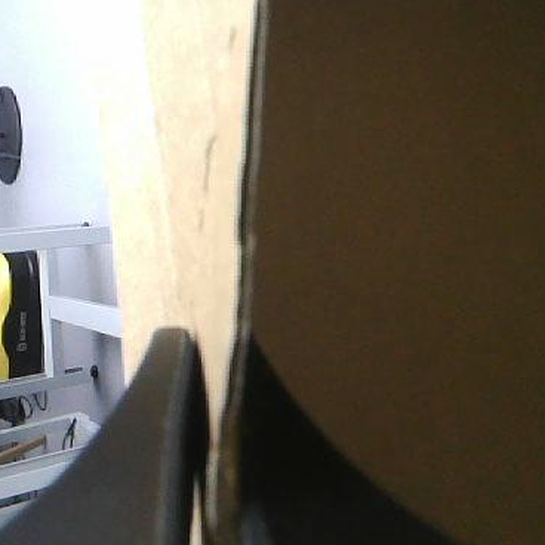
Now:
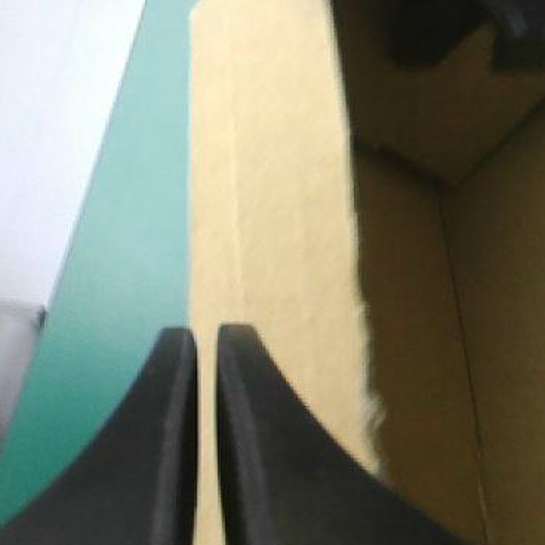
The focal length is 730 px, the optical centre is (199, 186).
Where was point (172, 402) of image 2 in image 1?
on the gripper
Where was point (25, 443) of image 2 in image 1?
hidden
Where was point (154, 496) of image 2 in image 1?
on the gripper
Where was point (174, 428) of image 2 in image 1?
on the gripper
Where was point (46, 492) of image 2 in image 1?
on the gripper
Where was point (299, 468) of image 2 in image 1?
on the gripper
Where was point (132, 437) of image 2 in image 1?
on the gripper
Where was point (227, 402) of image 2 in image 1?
on the gripper
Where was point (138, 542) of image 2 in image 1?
on the gripper
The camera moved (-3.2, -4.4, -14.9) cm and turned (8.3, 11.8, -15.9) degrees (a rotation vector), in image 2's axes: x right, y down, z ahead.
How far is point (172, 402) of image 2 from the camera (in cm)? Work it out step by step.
In image 1: it moves with the camera, so can't triangulate
Depth ~ 9.1 cm
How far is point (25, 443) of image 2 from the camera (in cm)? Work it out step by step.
In image 1: hidden, so can't triangulate
Depth ~ 54.9 cm
